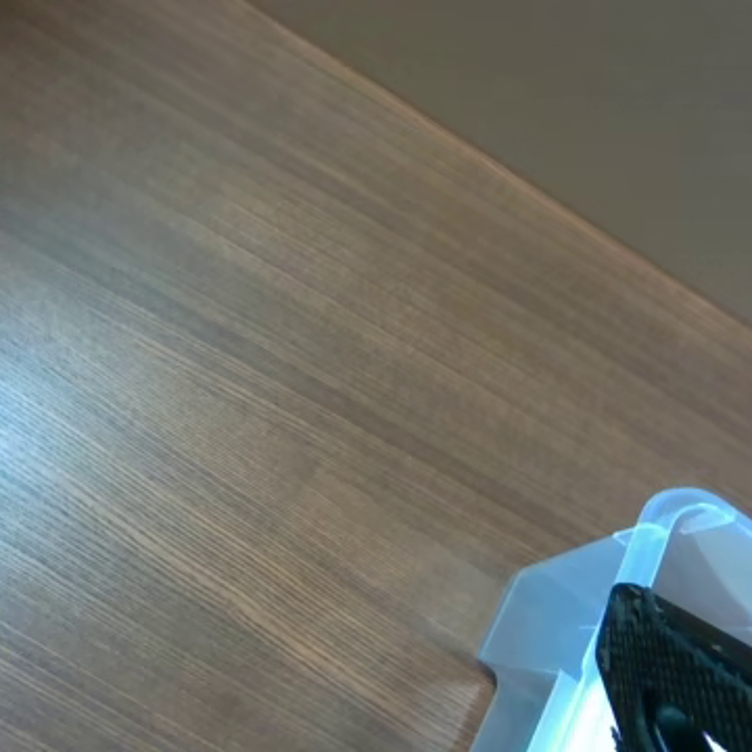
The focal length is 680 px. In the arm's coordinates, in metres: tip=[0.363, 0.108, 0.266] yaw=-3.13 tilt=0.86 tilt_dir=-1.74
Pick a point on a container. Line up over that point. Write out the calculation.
Container: pixel (692, 552)
Where the gripper would land: (167, 640)
Gap right in the picture ≈ 0.228 m
Gap up in the picture ≈ 0.038 m
Picture right, in the arm's axes = (cos(yaw), sin(yaw)) = (cos(-3.13), sin(-3.13)) = (-1.000, -0.012)
Picture up, in the arm's axes = (-sin(yaw), cos(yaw)) = (0.012, -1.000)
Move = gap right * picture right + gap up * picture up = 0.228 * (-1.000, -0.012) + 0.038 * (0.012, -1.000) = (-0.228, -0.041) m
New position = tip + move = (0.363, 0.108) + (-0.228, -0.041) = (0.135, 0.067) m
Distance to move = sqrt((-0.228)^2 + (-0.041)^2) = 0.232 m
Lined up already (within 0.02 m)? 0.232 >= 0.02, so no
